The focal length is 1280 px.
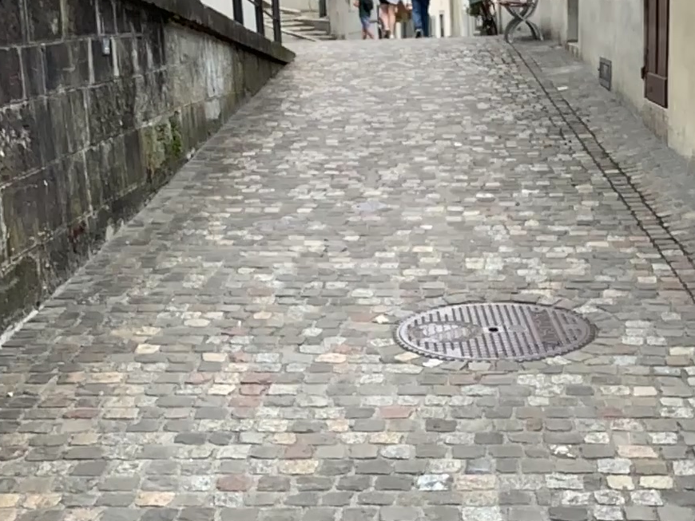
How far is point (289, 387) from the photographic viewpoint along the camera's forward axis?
13.4 ft

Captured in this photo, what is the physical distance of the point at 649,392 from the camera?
3.91 metres

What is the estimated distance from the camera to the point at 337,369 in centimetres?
422

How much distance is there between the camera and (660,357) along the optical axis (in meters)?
4.22

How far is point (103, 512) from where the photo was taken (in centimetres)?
325

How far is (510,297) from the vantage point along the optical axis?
195 inches

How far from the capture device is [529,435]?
3616 millimetres
